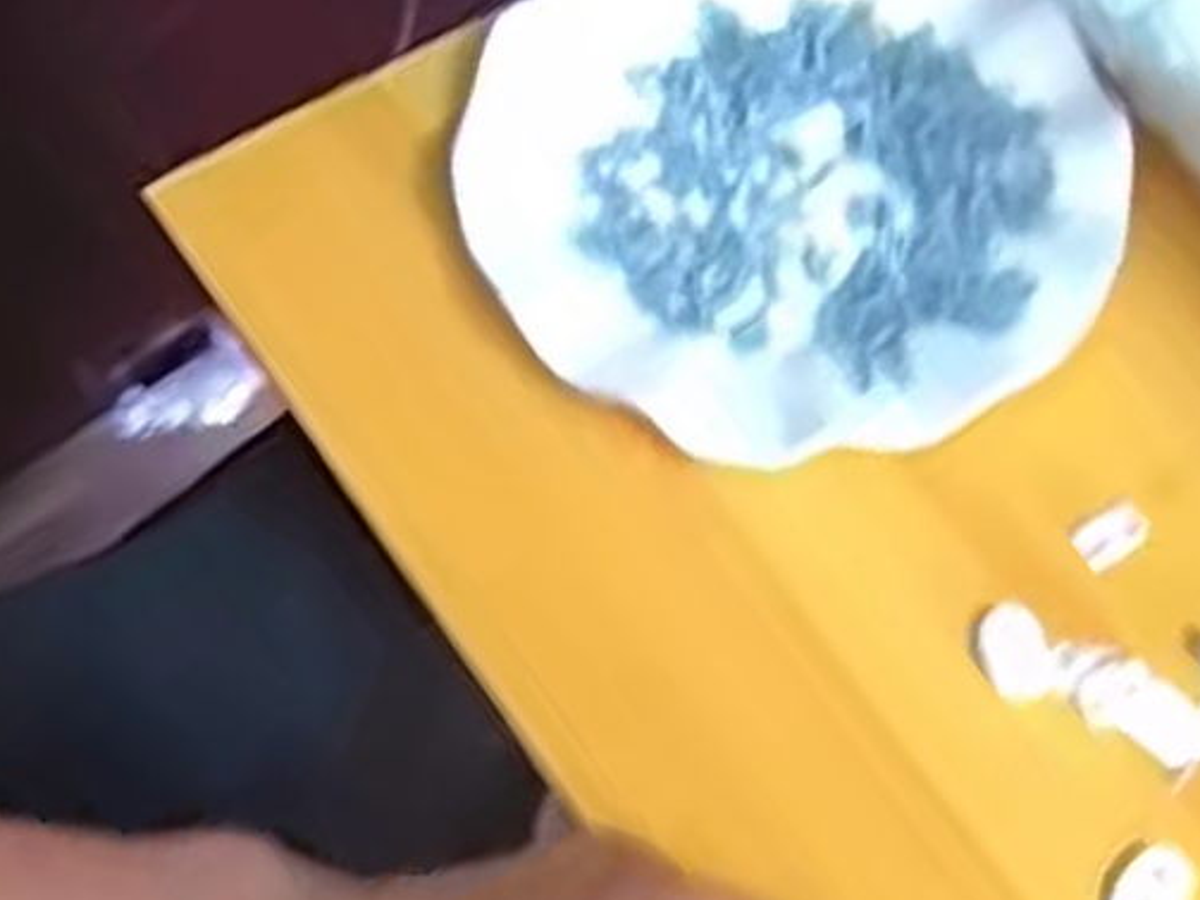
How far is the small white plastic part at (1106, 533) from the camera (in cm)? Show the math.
Endpoints: (1081, 558), (1143, 512)
Actual size ~ 2.0 cm
Size in the image = sqrt((1143 - 1081)**2 + (558 - 512)**2) = 77 px
Focal length ~ 1900 px
Distance = focal length * actual size / size in the image = 1900 * 2.0 / 77 = 49.4 cm
